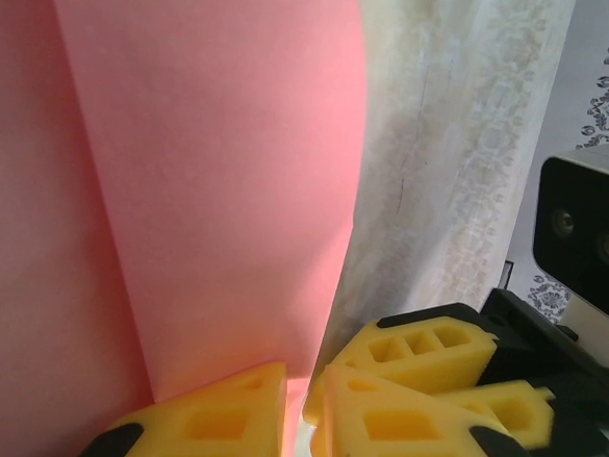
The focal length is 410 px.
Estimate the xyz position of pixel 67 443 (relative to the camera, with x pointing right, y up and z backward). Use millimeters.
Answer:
(-39, -35, -65)

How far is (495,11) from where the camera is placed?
0.191 metres

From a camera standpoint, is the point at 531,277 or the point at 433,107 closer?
the point at 433,107

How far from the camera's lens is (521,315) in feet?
0.417

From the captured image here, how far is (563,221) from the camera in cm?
11.7

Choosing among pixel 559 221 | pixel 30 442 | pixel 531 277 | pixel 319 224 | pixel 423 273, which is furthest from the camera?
pixel 531 277

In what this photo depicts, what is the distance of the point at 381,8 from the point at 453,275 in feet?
0.719

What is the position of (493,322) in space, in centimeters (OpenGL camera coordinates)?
(6.0, -3.0, -12.9)

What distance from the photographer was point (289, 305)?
0.097m

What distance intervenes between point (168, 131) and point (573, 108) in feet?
1.986

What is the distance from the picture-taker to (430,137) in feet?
0.546

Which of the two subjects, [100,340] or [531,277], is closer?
[100,340]

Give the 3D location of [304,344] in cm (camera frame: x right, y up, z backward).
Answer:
(0.0, -3.0, -10.5)

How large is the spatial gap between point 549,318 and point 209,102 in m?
0.744

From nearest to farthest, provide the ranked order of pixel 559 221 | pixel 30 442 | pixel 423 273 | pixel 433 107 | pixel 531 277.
pixel 30 442, pixel 559 221, pixel 433 107, pixel 423 273, pixel 531 277

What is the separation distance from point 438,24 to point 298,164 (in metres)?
0.093

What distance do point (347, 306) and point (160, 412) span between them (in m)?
0.088

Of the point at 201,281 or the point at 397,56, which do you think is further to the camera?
the point at 397,56

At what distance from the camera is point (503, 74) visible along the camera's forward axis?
0.241 m

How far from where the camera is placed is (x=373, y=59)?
11.2cm

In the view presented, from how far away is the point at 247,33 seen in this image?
6.7cm

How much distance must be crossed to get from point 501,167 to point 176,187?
316 millimetres

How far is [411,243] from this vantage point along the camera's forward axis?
0.187m
